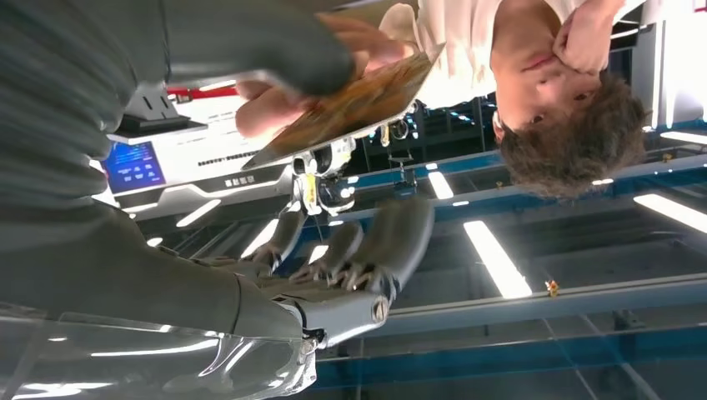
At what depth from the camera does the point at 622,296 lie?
5.925ft

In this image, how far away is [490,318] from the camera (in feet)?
6.799
